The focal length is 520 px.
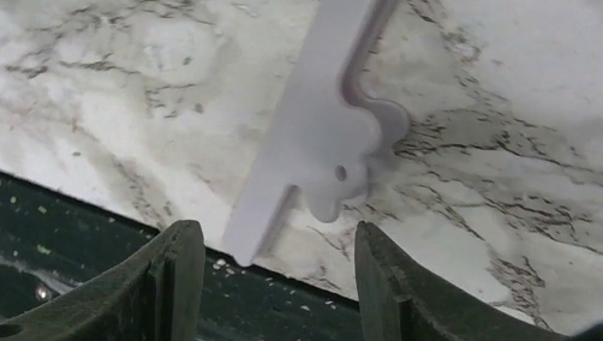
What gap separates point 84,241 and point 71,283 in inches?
1.60

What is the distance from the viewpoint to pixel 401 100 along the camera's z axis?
0.173 meters

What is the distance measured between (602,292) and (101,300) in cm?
15.8

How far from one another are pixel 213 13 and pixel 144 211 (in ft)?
0.366

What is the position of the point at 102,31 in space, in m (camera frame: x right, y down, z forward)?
(-0.085, -0.059, 0.219)

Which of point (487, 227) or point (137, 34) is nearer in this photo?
point (487, 227)

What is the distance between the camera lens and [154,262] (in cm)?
11.0

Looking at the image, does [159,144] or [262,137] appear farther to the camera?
[159,144]

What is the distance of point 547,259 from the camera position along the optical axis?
0.175m

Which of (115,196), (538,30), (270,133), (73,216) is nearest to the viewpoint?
(538,30)

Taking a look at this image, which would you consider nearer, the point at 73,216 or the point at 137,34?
the point at 137,34

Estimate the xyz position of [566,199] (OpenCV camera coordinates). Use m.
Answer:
(0.083, 0.009, 0.164)

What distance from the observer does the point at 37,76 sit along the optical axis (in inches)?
9.84

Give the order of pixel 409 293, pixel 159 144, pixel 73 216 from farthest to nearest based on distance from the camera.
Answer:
pixel 73 216, pixel 159 144, pixel 409 293

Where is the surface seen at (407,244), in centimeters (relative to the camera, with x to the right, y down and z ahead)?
(4.0, 2.8, 19.7)

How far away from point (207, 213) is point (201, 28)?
0.276ft

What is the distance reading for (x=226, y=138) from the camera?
21.4 centimetres

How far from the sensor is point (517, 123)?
161mm

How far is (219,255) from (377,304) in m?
0.155

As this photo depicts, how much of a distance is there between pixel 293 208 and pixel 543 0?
11.7 cm

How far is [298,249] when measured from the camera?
222mm

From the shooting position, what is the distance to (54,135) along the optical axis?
263mm

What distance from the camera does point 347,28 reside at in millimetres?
165
